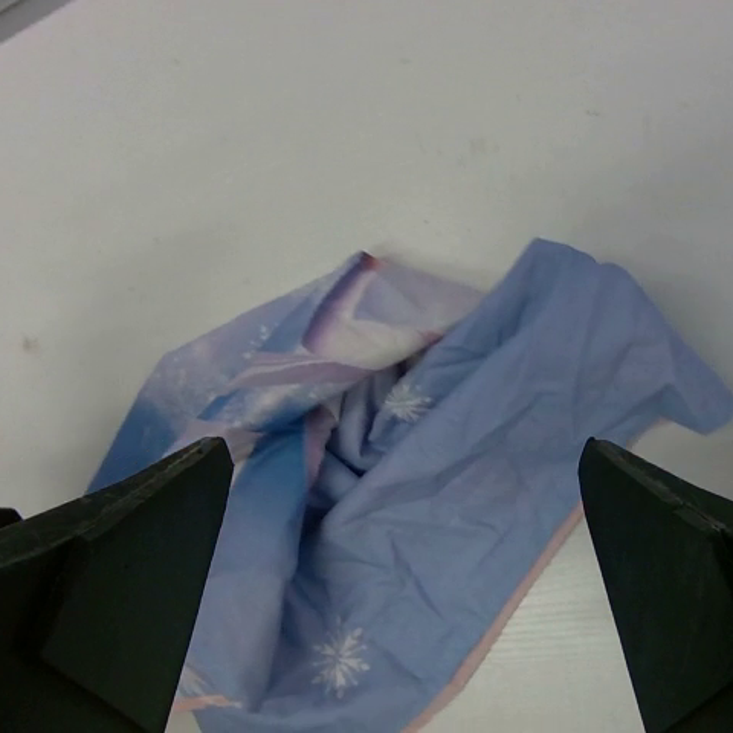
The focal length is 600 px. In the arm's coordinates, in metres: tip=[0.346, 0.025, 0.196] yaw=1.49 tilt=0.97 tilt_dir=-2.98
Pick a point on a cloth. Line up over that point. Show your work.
Cloth: pixel (403, 442)
Where the gripper would land: (513, 427)
Error right in the picture ~ -0.057 m
Error up in the picture ~ -0.008 m
Picture right, in the arm's axes = (cos(yaw), sin(yaw)) = (cos(1.49), sin(1.49)) = (0.081, 0.997)
Picture up, in the arm's axes = (-sin(yaw), cos(yaw)) = (-0.997, 0.081)
Move = error right * picture right + error up * picture up = -0.057 * (0.081, 0.997) + (-0.008) * (-0.997, 0.081) = (0.003, -0.057) m
Goal = tip + move = (0.346, 0.025) + (0.003, -0.057) = (0.349, -0.032) m
Distance to move = sqrt(0.003**2 + (-0.057)**2) = 0.057 m
Lined up before the move (within 0.02 m)? 0.057 >= 0.02, so no
